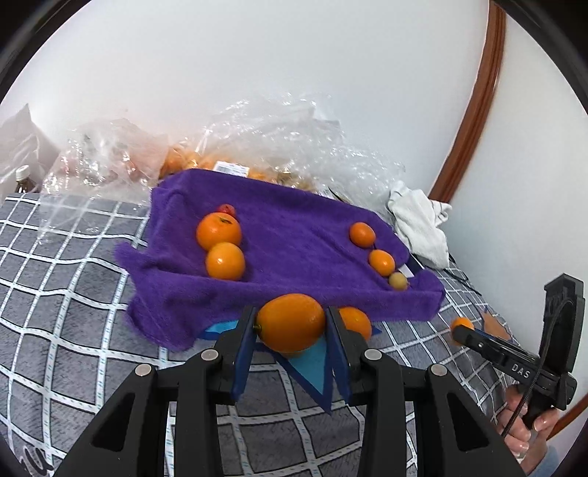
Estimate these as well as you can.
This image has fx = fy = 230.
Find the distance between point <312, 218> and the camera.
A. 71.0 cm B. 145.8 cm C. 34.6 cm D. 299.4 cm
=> C
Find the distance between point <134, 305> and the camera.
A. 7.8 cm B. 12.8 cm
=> B
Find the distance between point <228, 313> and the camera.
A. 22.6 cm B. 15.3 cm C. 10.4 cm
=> B
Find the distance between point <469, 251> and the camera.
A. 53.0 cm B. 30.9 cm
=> A
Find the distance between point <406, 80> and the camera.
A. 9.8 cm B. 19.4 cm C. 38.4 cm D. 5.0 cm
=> C
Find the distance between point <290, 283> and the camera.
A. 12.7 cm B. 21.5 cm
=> B
